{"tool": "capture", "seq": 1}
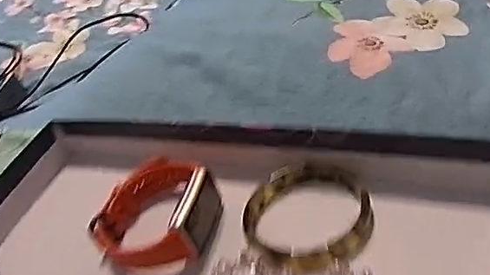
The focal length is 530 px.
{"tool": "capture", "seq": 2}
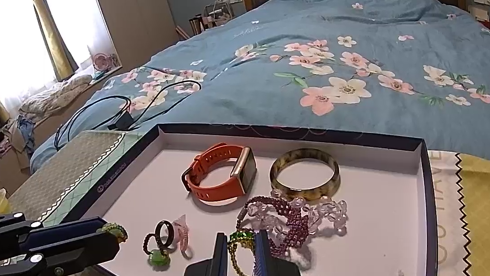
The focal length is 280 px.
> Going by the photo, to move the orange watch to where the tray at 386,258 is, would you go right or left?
right
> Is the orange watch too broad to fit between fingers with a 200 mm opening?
no
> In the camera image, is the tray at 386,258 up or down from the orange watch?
down
